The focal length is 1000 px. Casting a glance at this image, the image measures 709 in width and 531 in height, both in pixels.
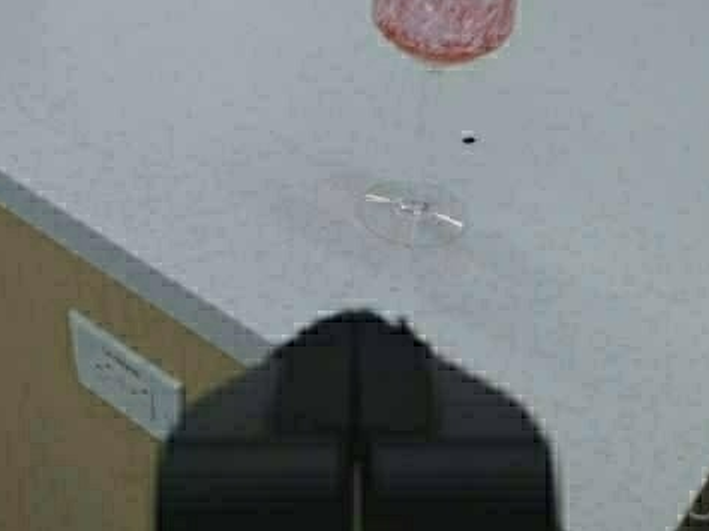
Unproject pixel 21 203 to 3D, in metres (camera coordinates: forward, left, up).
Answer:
(0.657, 0.218, 0.041)

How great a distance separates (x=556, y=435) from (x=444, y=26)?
0.724 ft

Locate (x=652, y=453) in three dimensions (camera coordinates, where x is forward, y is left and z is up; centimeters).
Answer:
(49.6, -15.0, -9.5)

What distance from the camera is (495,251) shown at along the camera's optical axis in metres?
0.623

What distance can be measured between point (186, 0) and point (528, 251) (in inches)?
16.89

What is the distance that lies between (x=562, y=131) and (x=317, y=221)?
22.7 cm

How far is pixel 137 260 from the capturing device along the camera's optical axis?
0.594 meters

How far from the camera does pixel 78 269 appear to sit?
697 mm

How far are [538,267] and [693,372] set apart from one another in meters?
0.115

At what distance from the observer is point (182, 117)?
0.726 m

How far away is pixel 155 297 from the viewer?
0.602 metres

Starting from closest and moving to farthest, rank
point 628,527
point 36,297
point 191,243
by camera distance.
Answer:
point 628,527
point 191,243
point 36,297

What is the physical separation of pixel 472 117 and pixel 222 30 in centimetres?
23.4

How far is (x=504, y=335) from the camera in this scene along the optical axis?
560mm

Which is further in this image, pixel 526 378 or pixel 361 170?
pixel 361 170

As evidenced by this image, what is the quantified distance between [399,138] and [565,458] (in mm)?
310

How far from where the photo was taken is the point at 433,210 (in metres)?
0.655

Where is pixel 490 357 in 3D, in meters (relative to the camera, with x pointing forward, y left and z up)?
(0.544, -0.075, -0.051)

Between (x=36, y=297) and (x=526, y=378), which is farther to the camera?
(x=36, y=297)

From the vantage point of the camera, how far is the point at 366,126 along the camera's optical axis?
73.6 centimetres

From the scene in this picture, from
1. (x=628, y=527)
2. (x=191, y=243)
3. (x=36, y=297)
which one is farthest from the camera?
(x=36, y=297)

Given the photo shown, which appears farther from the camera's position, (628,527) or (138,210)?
(138,210)

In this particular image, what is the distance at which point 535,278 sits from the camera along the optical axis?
60.5 cm
